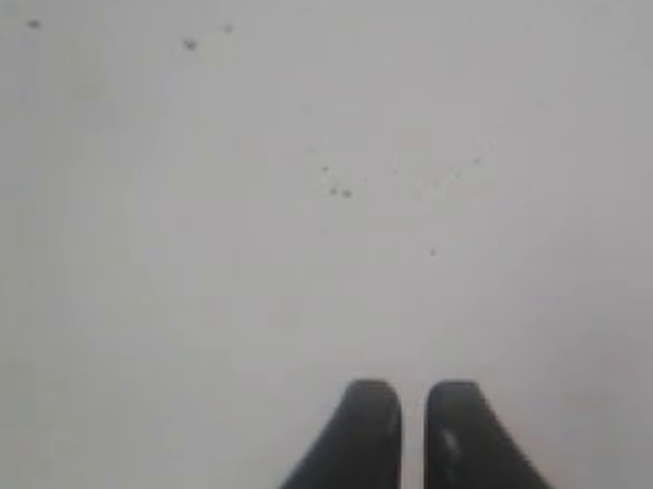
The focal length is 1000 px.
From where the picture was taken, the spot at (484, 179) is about 0.65 m away.
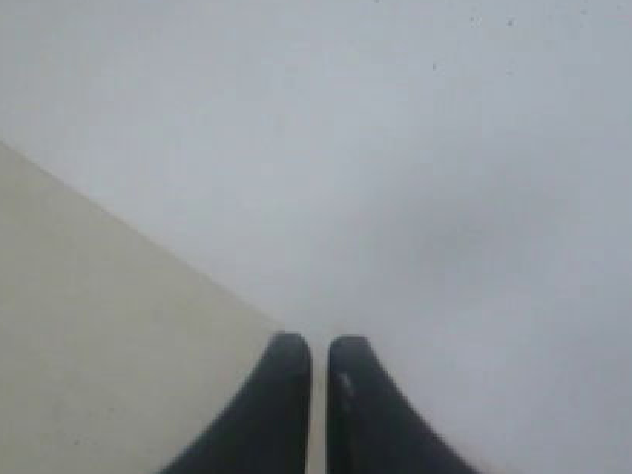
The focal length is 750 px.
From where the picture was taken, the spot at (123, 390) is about 0.49 m away.
